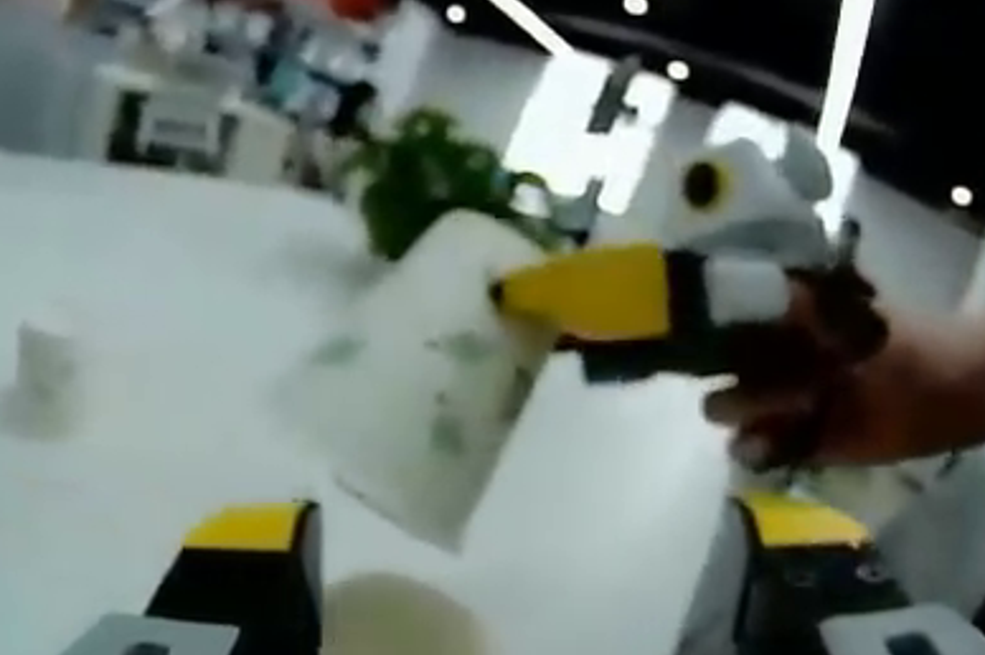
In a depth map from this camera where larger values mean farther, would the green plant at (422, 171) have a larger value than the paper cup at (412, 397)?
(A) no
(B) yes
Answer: B
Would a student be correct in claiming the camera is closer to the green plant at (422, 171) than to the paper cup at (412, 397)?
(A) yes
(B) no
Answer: B
